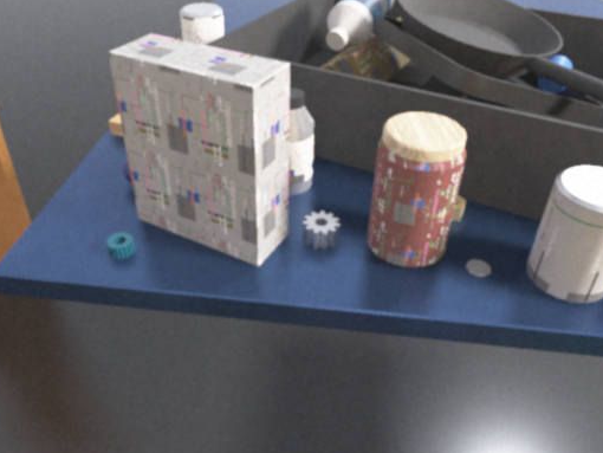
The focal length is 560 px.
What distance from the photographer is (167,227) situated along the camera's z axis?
0.607 m

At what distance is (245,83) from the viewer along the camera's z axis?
45.2 centimetres

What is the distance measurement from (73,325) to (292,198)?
132.4 centimetres

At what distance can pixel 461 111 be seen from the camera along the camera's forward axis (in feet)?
2.013

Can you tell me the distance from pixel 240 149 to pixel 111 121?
36.0 centimetres

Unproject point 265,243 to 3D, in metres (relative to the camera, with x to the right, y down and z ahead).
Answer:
(-0.037, 0.017, 0.563)

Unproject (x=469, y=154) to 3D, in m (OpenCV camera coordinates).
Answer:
(0.191, -0.082, 0.636)

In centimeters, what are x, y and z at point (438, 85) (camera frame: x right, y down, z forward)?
(22.7, -23.4, 92.6)

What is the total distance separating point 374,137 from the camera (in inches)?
26.97

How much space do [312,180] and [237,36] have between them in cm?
25.6

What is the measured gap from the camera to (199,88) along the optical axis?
1.558ft

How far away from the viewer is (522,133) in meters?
0.595

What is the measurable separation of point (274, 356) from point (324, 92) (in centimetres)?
112.6

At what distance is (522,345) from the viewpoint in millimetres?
527

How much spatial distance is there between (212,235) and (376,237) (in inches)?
6.65

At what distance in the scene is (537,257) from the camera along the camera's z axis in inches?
21.34

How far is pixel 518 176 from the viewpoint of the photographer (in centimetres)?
62.3

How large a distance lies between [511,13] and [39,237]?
29.64 inches
